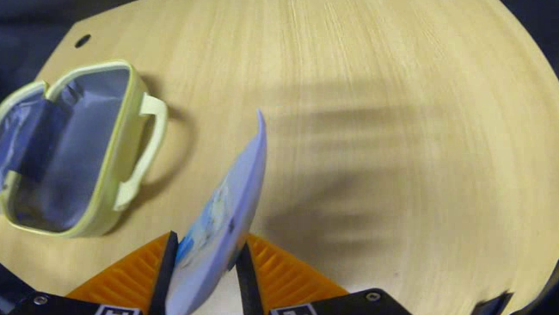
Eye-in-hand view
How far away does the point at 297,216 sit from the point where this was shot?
11.5 inches, roughly.
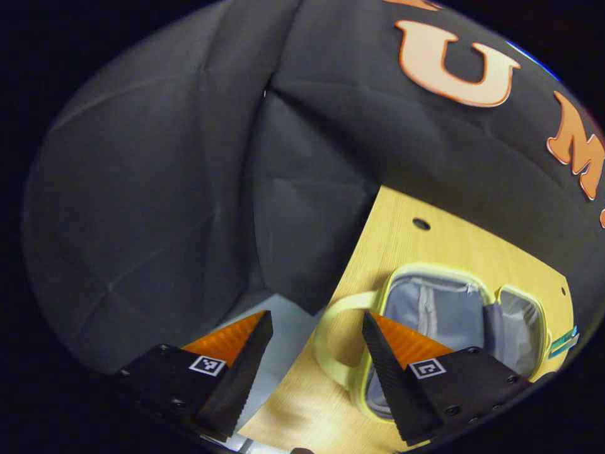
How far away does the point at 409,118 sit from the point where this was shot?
15.4 inches, roughly.
